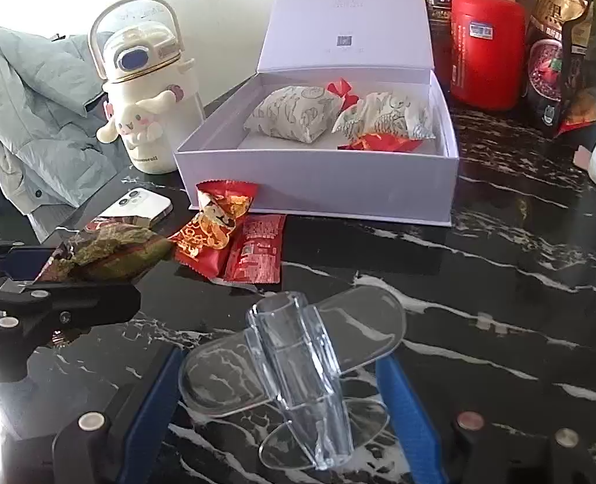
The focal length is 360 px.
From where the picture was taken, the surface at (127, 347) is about 21.4 centimetres away.
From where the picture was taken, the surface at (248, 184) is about 28.1 centimetres away.
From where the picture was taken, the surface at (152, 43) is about 28.5 centimetres away.
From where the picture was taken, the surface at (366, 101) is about 33.8 centimetres away.
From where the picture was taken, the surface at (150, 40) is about 28.4 centimetres away.
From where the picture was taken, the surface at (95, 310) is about 12.6 centimetres away.
